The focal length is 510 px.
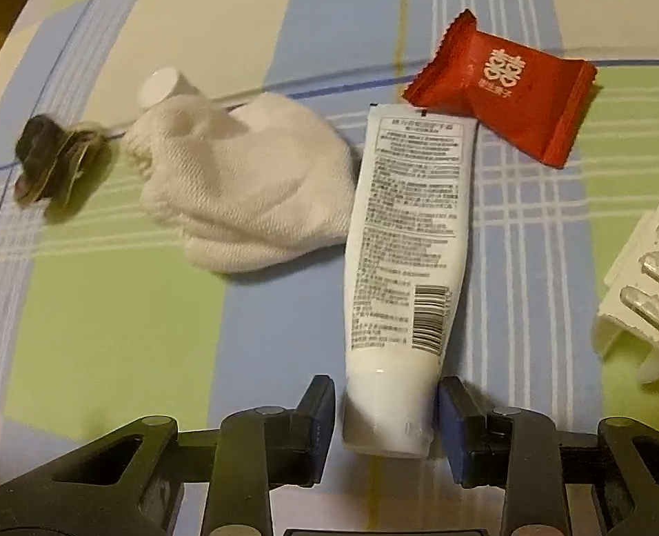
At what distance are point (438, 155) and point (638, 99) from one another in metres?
0.092

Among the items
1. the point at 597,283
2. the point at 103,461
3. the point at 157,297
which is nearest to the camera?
the point at 103,461

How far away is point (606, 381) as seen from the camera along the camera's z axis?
5.92 inches

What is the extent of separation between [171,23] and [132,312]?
0.200 metres

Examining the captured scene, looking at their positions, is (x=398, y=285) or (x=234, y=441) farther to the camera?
(x=398, y=285)

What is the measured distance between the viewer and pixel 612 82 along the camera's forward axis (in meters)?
0.186

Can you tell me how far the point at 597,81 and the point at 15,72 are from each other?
0.465 m

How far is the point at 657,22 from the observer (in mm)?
187

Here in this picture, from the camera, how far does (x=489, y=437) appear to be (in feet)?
0.319

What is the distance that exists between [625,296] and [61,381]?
25.2cm

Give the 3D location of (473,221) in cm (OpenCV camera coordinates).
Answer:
(5.4, -1.7, 18.9)

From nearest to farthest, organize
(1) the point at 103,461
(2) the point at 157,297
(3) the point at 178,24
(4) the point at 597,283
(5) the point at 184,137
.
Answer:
(1) the point at 103,461 < (4) the point at 597,283 < (5) the point at 184,137 < (2) the point at 157,297 < (3) the point at 178,24

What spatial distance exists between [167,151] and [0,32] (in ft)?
3.522

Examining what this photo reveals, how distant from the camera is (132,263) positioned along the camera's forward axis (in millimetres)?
246

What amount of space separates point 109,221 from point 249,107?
0.104 meters

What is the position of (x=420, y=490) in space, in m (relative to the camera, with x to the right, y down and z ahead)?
(0.029, 0.075, 0.161)

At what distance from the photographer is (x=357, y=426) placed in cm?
14.0

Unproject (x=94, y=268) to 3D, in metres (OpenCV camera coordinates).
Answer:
(-0.126, 0.000, 0.256)

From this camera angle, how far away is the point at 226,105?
26.1 cm

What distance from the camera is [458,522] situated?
0.501ft

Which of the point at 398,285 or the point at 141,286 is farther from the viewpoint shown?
the point at 141,286

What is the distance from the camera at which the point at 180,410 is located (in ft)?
0.676

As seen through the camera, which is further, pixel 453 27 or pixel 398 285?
pixel 453 27
